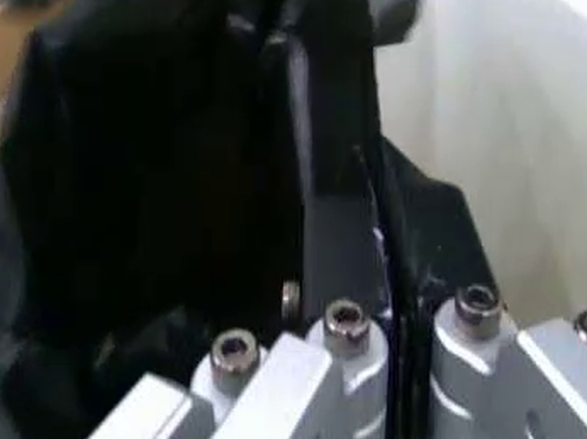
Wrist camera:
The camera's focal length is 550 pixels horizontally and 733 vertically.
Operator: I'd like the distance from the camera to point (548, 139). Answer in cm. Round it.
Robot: 24
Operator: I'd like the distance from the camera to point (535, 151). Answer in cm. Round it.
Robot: 25
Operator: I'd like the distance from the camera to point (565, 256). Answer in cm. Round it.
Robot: 25
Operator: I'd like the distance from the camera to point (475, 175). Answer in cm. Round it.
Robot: 28
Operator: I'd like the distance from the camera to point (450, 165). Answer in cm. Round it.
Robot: 29
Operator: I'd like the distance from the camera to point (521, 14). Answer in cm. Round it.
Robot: 23
